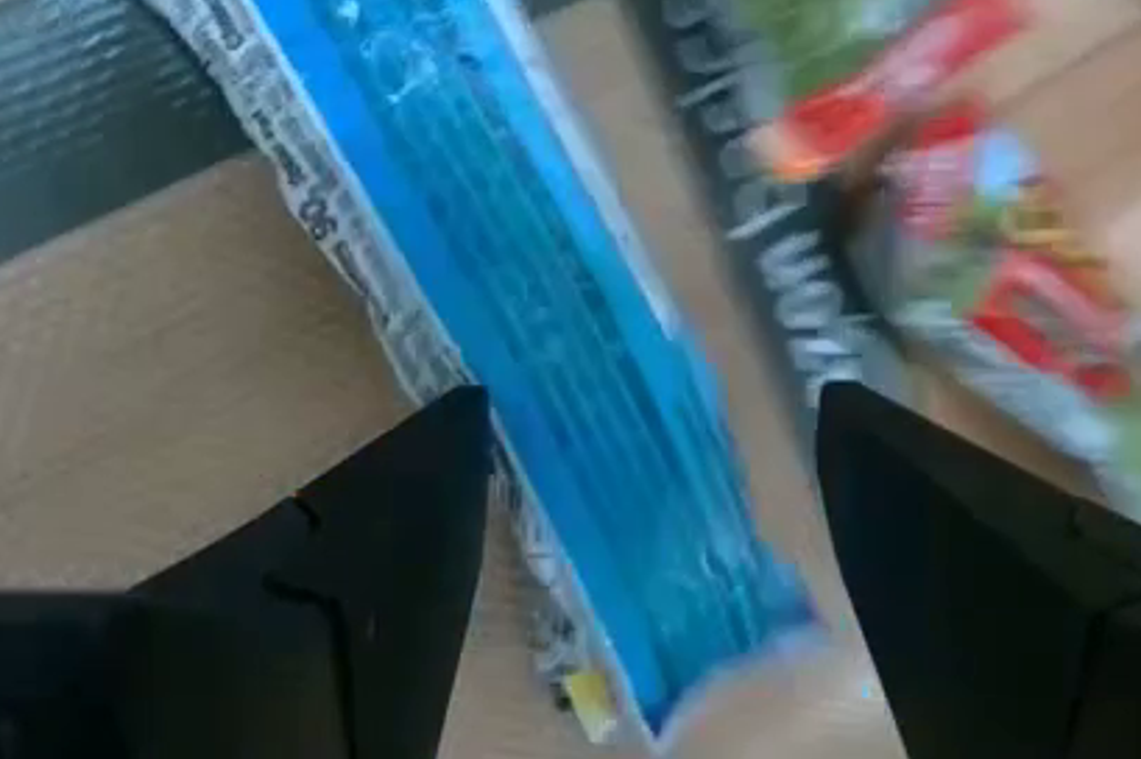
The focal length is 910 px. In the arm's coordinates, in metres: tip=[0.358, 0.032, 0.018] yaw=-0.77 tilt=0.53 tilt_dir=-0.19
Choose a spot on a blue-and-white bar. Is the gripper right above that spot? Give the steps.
Blue-and-white bar: at (470, 305)
Spot straight below the gripper: (657, 426)
Offset right in the image ≈ -0.023 m
Offset up in the image ≈ 0.015 m
Image right, in the arm's axes = (cos(yaw), sin(yaw)) = (cos(-0.77), sin(-0.77)) = (0.718, -0.696)
Image up, in the arm's axes = (-sin(yaw), cos(yaw)) = (0.696, 0.718)
Move = offset right × image right + offset up × image up = -0.023 × (0.718, -0.696) + 0.015 × (0.696, 0.718) = (-0.006, 0.027) m
Target = tip + move = (0.358, 0.032) + (-0.006, 0.027) = (0.352, 0.059) m
Distance to move = √((-0.006)² + 0.027²) = 0.028 m
Lined up (within 0.02 m)? 0.028 ≥ 0.02, so no
